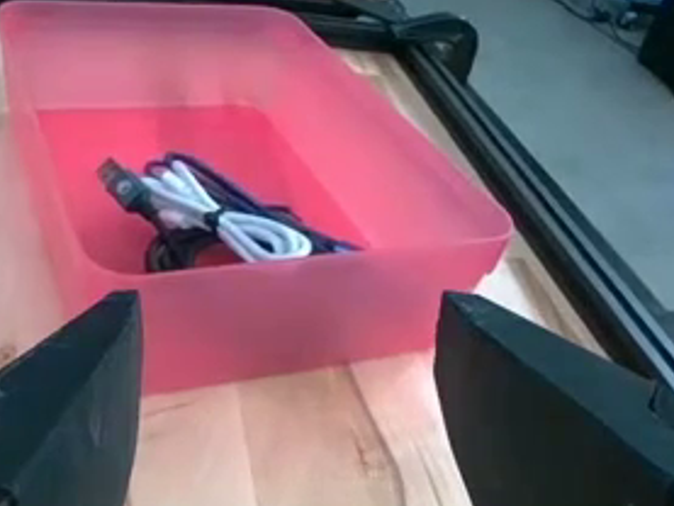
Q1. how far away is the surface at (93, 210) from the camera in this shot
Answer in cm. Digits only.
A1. 39.8

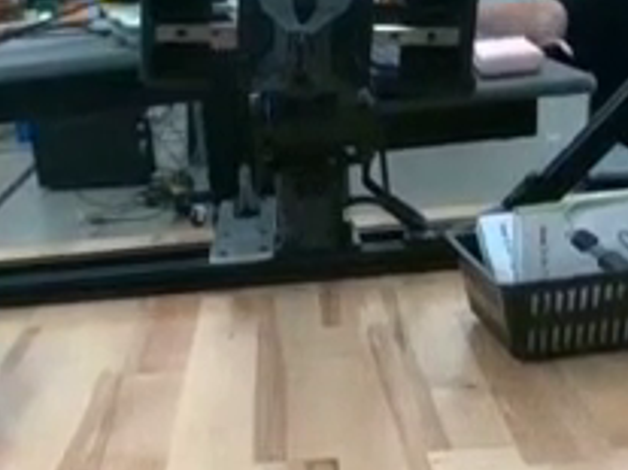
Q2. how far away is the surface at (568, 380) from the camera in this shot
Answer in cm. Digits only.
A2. 51.9

